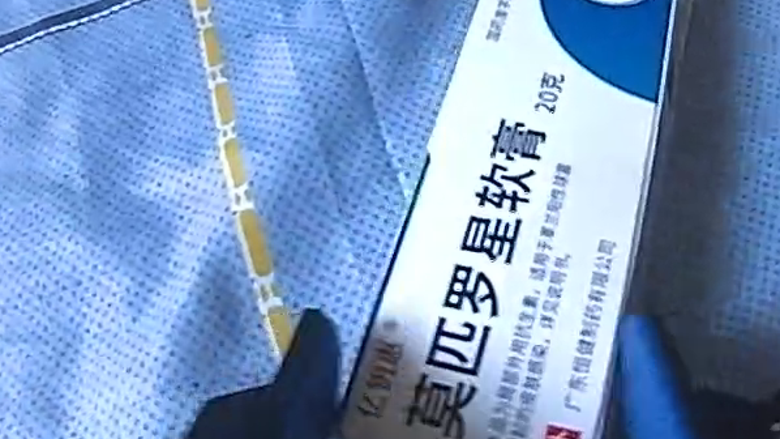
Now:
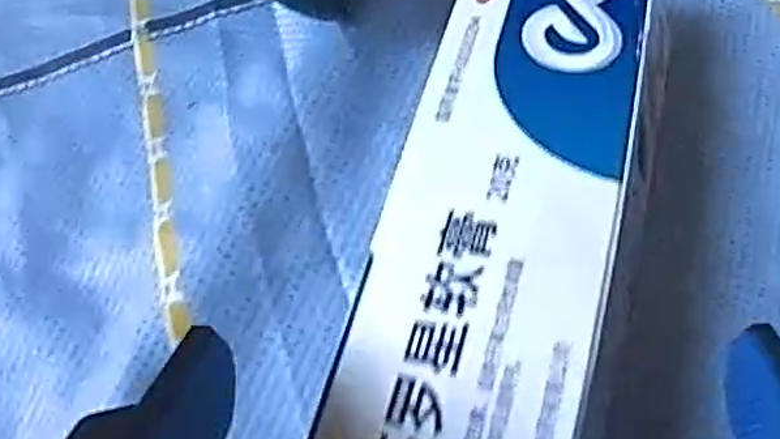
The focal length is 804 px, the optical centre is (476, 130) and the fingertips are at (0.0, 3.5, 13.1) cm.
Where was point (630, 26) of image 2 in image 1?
out of view
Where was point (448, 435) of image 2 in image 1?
[503, 318]
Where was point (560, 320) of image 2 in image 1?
[604, 220]
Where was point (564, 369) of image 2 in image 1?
[608, 262]
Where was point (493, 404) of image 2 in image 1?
[545, 291]
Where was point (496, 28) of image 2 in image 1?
out of view
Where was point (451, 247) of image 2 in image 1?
[504, 151]
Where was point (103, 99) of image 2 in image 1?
[159, 33]
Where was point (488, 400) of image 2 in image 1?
[540, 288]
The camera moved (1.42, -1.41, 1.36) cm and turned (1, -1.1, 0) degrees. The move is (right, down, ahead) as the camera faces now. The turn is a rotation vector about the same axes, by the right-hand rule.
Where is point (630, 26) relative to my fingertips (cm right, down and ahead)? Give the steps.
Match in image 1: out of view, so can't triangulate
Depth by eye ≈ 16.1 cm
Right of the camera = (x - centre x) · depth / focal length = (630 - 476) · 16.1 / 804 = 3.1 cm
Down from the camera = (y - centre y) · depth / focal length = (26 - 130) · 16.1 / 804 = -2.1 cm
Offset = (right, down, depth) - fingertips = (3.1, -2.1, 16.1) - (0.0, 3.5, 13.1) = (3.1, -5.6, 3.0) cm
Would closing now pinch that exact spot? no
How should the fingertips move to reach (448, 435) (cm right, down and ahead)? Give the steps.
Match in image 1: (503, 318)
Lens distortion: too large to triangulate
Depth by eye ≈ 11.2 cm
Right of the camera ≈ -0.4 cm
Down from the camera ≈ 4.5 cm
Offset = (right, down, depth) - fingertips = (-0.4, 4.5, 11.2) - (0.0, 3.5, 13.1) = (-0.4, 1.0, -1.9) cm
Would closing now pinch that exact spot? yes
